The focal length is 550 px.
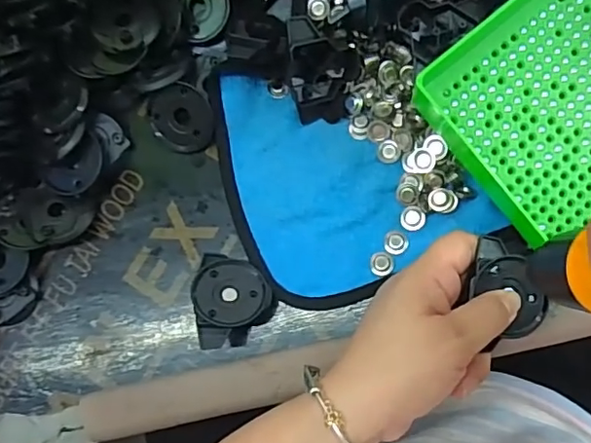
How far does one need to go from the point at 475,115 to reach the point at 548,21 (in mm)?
67

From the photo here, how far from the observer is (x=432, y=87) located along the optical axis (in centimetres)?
30.8

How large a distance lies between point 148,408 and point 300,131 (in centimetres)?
19.3

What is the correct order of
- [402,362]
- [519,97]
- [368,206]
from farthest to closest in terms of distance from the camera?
[368,206]
[519,97]
[402,362]

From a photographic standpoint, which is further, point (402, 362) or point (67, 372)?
point (67, 372)

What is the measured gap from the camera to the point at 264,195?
0.35 m

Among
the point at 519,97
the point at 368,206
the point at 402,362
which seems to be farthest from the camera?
the point at 368,206

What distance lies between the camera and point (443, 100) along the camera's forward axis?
0.31 metres

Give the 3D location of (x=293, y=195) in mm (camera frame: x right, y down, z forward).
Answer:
(-1, -16, 344)

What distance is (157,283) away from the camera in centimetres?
35.4

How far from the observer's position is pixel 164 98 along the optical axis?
13.90 inches

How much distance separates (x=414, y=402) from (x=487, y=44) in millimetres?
199

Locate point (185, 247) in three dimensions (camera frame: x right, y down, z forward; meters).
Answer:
(-0.068, 0.017, 0.353)

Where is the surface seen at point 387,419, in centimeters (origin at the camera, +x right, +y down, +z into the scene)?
(4.3, 9.1, 24.6)

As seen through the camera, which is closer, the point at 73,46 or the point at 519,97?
the point at 519,97

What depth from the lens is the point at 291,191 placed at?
0.34 m

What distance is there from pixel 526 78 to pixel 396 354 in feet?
0.57

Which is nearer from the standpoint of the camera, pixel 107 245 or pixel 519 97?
pixel 519 97

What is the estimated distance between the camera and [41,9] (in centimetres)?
34.8

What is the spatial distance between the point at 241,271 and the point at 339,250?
60mm

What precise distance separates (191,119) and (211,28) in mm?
60

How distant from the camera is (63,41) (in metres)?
0.35

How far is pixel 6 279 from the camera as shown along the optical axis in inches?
14.19
